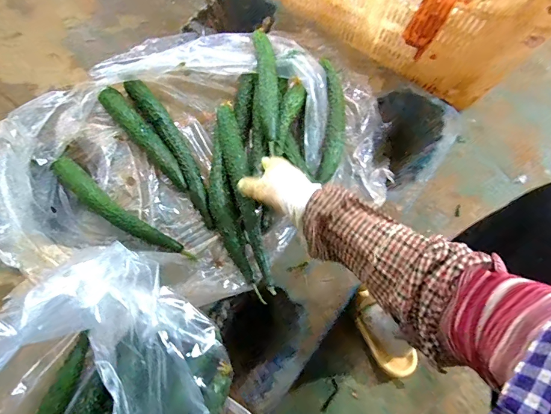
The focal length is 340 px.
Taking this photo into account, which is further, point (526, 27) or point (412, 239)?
point (526, 27)

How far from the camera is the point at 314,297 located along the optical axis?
0.539 m

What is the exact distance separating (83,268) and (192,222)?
0.289 m

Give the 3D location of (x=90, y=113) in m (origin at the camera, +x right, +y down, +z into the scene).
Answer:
(-0.343, -0.173, 0.626)

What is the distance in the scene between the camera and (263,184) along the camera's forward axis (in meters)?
0.444

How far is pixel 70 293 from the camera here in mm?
274

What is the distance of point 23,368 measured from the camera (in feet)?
1.272

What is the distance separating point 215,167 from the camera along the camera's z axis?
575 mm

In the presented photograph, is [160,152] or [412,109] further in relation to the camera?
[412,109]

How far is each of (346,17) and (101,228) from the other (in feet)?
2.224

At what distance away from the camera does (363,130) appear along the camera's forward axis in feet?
2.105

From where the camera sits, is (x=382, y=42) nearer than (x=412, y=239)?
No

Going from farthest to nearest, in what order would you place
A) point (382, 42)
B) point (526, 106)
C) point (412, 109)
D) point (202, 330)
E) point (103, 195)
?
point (526, 106) → point (382, 42) → point (412, 109) → point (103, 195) → point (202, 330)

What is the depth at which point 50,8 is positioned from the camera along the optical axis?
2.329 ft

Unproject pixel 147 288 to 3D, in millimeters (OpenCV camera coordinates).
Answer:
(-130, 83, 343)

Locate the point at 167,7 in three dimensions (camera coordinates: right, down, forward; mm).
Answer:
(-229, -423, 715)

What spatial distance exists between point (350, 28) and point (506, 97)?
1.421 ft

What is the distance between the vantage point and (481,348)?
10.25 inches

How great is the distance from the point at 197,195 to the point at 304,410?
439mm

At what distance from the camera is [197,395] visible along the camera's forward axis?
1.087 ft

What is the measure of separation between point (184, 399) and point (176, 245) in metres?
0.267

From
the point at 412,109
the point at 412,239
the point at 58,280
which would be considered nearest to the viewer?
the point at 58,280

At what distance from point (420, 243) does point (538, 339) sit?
0.126 m
